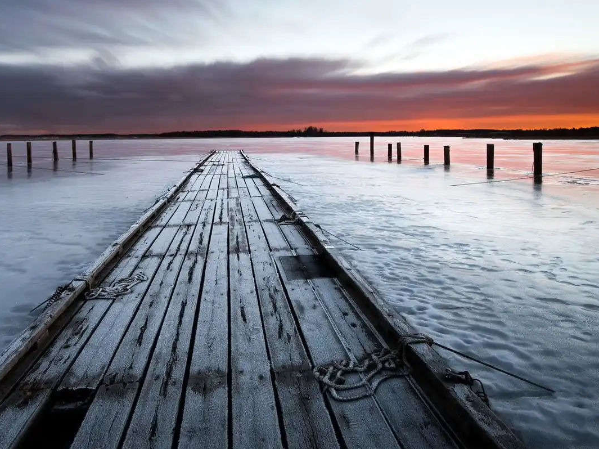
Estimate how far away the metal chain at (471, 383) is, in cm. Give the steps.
Opposite edges: (445, 369), (488, 397)
Physical size ≈ 28.4 cm
Apparent size = √((488 − 445)² + (397 − 369)²) = 51 px
Focal length ≈ 480 px
Depth = focal length × physical size / apparent size = 480 × 28.4 / 51 = 267.3 cm
